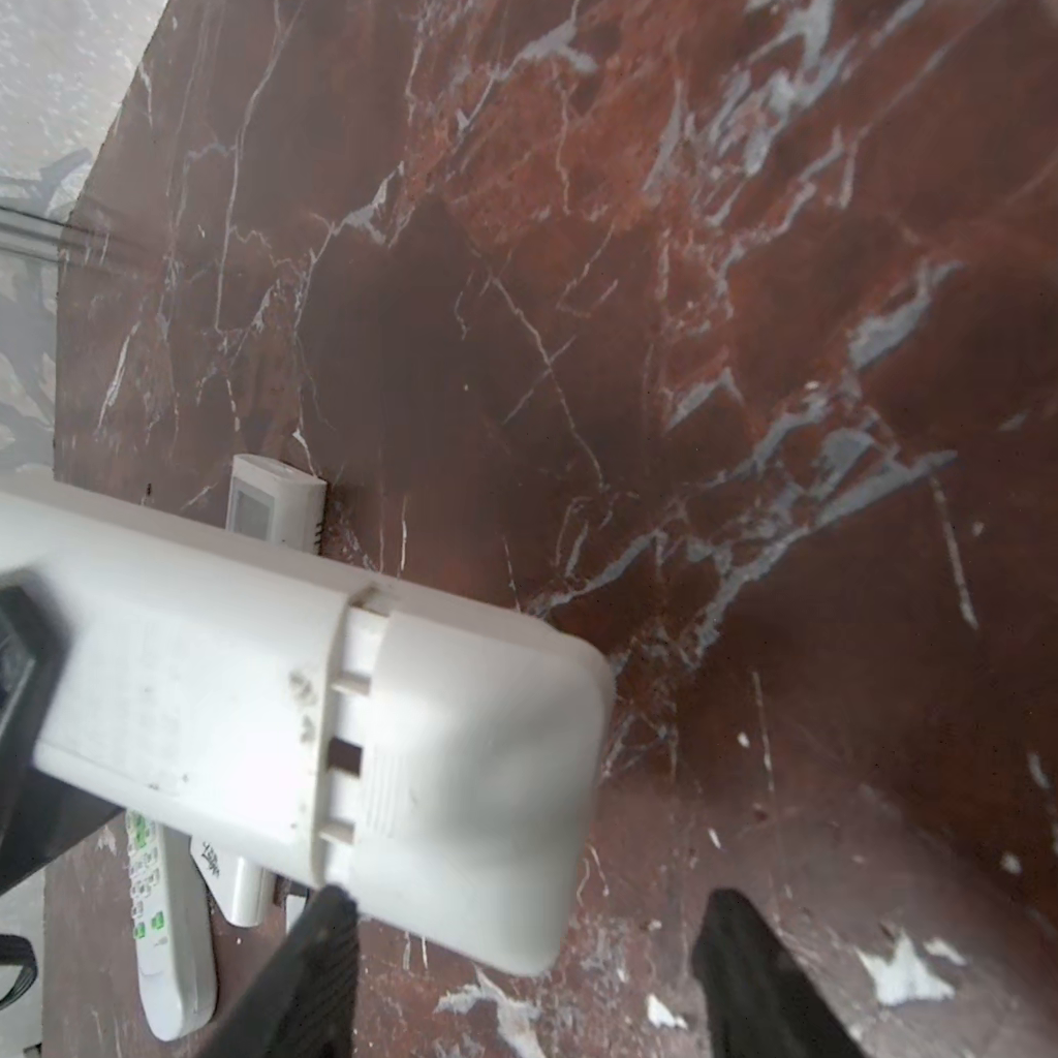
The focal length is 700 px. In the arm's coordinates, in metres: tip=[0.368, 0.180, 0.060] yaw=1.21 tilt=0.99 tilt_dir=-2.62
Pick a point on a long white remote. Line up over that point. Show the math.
Long white remote: pixel (167, 905)
Spot straight below the gripper: (718, 835)
Offset right in the image ≈ -0.262 m
Offset up in the image ≈ -0.086 m
Image right, in the arm's axes = (cos(yaw), sin(yaw)) = (cos(1.21), sin(1.21)) = (0.353, 0.936)
Image up, in the arm's axes = (-sin(yaw), cos(yaw)) = (-0.936, 0.353)
Move = offset right × image right + offset up × image up = -0.262 × (0.353, 0.936) + (-0.086) × (-0.936, 0.353) = (-0.012, -0.276) m
New position = tip + move = (0.368, 0.180) + (-0.012, -0.276) = (0.356, -0.096) m
Distance to move = √((-0.012)² + (-0.276)²) = 0.276 m
Lined up before moving (within 0.02 m)? 0.276 ≥ 0.02, so no
